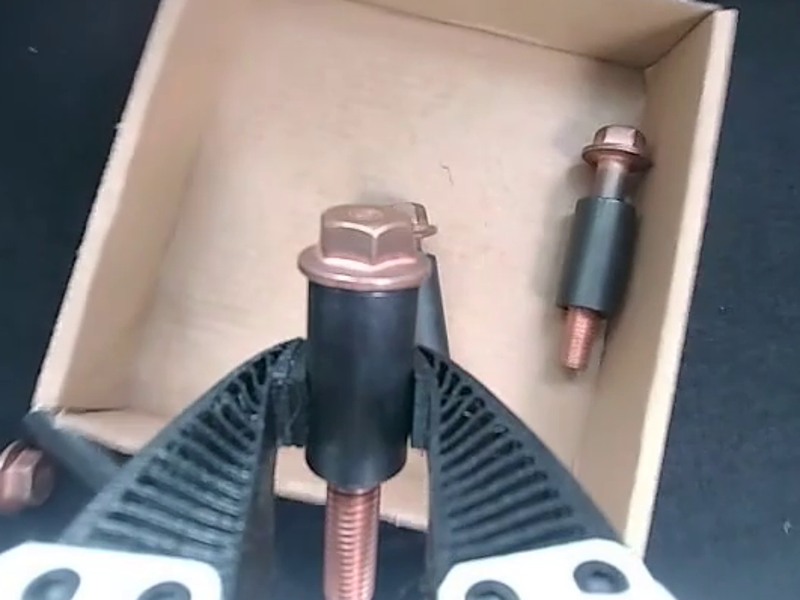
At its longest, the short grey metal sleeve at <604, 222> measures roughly 3.3 cm.
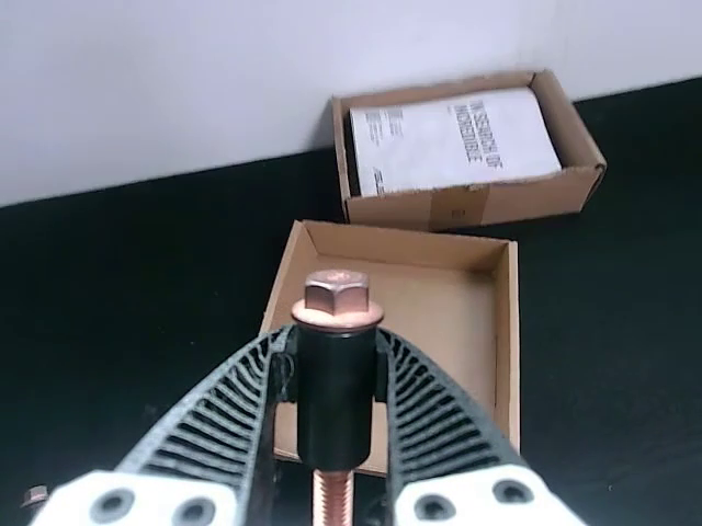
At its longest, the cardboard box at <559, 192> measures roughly 17.9 cm.
